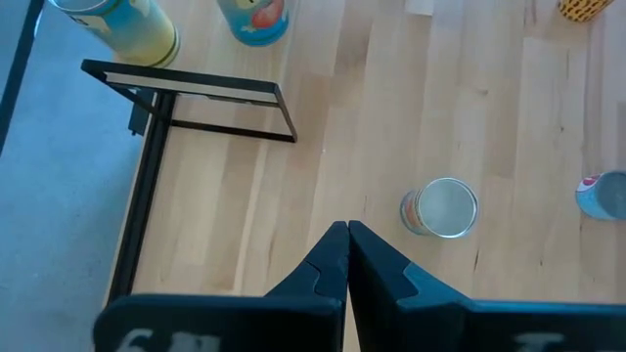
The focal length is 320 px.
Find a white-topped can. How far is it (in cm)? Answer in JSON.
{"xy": [437, 206], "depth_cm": 36.1}
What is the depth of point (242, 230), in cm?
46.4
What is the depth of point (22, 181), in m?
1.407
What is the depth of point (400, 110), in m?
0.479
